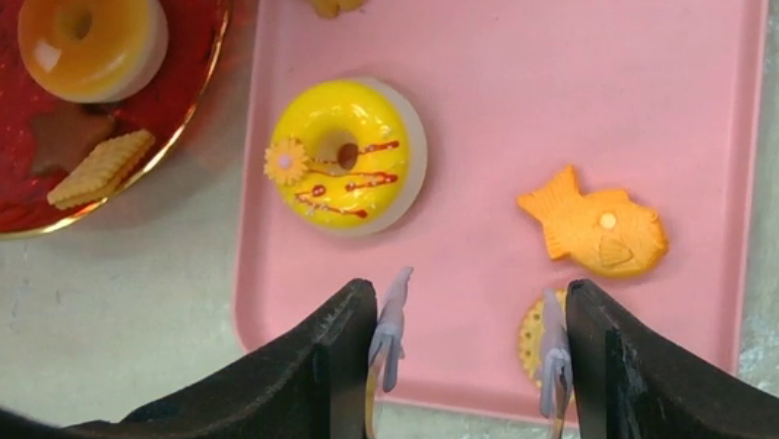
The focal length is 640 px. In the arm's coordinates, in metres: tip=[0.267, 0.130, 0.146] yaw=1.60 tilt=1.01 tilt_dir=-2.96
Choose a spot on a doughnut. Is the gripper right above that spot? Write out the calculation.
Doughnut: at (348, 148)
Spot straight below the gripper: (545, 291)
Error right in the picture ≈ -0.080 m
Error up in the picture ≈ 0.061 m
Picture right, in the arm's axes = (cos(yaw), sin(yaw)) = (cos(1.60), sin(1.60)) = (-0.029, 1.000)
Picture up, in the arm's axes = (-sin(yaw), cos(yaw)) = (-1.000, -0.029)
Move = error right × picture right + error up × picture up = -0.080 × (-0.029, 1.000) + 0.061 × (-1.000, -0.029) = (-0.059, -0.082) m
Target = tip + move = (0.267, 0.130) + (-0.059, -0.082) = (0.208, 0.048) m
Distance to move = √((-0.059)² + (-0.082)²) = 0.101 m
Lined up (within 0.02 m)? 0.101 ≥ 0.02, so no
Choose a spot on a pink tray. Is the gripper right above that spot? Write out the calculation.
Pink tray: at (563, 38)
Spot straight below the gripper: (545, 291)
Error right in the picture ≈ 0.010 m
Error up in the picture ≈ 0.110 m
Picture right, in the arm's axes = (cos(yaw), sin(yaw)) = (cos(1.60), sin(1.60)) = (-0.029, 1.000)
Picture up, in the arm's axes = (-sin(yaw), cos(yaw)) = (-1.000, -0.029)
Move = error right × picture right + error up × picture up = 0.010 × (-0.029, 1.000) + 0.110 × (-1.000, -0.029) = (-0.110, 0.007) m
Target = tip + move = (0.267, 0.130) + (-0.110, 0.007) = (0.157, 0.137) m
Distance to move = √((-0.110)² + 0.007²) = 0.110 m
Lined up (within 0.02 m)? 0.110 ≥ 0.02, so no
